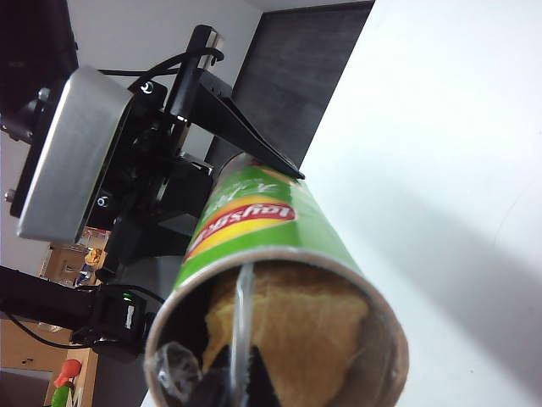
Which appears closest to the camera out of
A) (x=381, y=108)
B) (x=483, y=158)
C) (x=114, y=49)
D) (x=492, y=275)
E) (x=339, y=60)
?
(x=492, y=275)

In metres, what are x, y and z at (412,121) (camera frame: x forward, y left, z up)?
(0.408, -0.144, 0.085)

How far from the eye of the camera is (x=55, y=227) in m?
0.16

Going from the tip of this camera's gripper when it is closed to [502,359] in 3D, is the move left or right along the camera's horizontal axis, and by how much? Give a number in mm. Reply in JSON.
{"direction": "right", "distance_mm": 162}

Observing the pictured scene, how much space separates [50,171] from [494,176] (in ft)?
1.00

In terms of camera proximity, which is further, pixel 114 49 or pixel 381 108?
pixel 114 49

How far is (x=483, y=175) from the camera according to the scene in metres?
0.32

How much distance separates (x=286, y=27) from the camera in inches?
113.78

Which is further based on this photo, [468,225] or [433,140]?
[433,140]

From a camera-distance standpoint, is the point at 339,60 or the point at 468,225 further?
the point at 339,60

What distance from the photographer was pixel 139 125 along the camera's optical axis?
0.23m

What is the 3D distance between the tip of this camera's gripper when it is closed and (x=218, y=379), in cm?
1.4

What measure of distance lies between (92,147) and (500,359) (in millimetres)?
282

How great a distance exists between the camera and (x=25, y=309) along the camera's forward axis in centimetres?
47.1

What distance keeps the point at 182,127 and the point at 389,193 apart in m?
0.25

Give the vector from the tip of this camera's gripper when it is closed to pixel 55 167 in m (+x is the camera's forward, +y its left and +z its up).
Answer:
(0.058, 0.079, 0.051)

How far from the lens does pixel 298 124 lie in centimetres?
228.8

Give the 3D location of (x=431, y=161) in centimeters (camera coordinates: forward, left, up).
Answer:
(36.8, -14.8, 3.9)

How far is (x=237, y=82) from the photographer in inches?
140.22

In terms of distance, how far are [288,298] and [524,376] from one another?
0.22 m

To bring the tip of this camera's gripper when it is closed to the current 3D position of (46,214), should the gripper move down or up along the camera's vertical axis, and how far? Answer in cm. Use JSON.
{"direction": "up", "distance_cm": 3.2}

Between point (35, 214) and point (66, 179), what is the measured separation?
0.061 ft

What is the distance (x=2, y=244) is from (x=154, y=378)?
154.96 inches

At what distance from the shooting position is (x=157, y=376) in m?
0.11

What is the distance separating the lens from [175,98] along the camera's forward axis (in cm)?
22.2

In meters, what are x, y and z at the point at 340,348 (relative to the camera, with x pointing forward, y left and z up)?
(0.121, -0.020, -0.046)

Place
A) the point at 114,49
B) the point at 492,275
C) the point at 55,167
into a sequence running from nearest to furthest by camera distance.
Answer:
the point at 55,167, the point at 492,275, the point at 114,49
